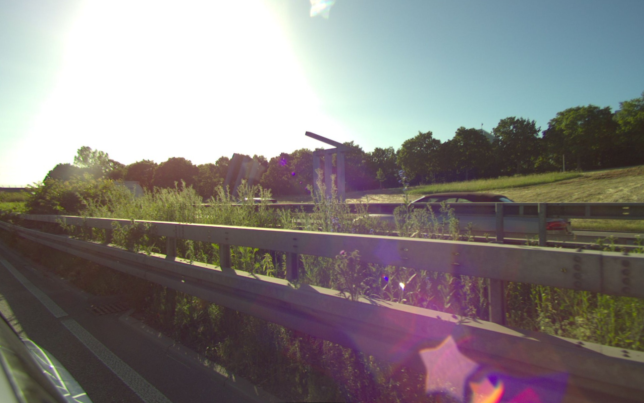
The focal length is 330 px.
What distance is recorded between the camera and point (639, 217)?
3.50 metres

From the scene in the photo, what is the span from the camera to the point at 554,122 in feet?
221

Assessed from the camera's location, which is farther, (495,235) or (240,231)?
(240,231)

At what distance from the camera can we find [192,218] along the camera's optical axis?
668cm

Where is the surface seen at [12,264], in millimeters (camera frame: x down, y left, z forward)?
(1610, 7828, 8618)

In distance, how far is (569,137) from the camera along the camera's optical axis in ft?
207

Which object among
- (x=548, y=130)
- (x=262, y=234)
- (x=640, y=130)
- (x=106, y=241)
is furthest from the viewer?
(x=548, y=130)

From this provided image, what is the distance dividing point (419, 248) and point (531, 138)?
83.8 meters

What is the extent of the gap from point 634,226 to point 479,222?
203 cm

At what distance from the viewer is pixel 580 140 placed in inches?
2413

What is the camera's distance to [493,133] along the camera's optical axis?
76828mm

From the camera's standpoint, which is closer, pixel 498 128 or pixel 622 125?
pixel 622 125

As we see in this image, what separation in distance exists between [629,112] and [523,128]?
19.4 m

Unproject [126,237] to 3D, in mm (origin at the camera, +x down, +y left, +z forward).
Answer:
(656, 3435, 6041)

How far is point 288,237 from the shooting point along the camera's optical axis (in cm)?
574

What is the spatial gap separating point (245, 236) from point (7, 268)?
22.1 ft

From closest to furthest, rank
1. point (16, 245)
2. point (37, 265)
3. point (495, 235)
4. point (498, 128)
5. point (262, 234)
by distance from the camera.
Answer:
point (495, 235)
point (262, 234)
point (37, 265)
point (16, 245)
point (498, 128)

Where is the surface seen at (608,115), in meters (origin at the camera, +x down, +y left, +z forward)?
(-15.32, -53.79, 61.78)

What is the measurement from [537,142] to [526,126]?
420cm

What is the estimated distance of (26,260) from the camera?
8978 millimetres

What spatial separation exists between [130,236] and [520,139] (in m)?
82.0

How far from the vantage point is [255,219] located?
5.77 meters

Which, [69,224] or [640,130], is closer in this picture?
[69,224]
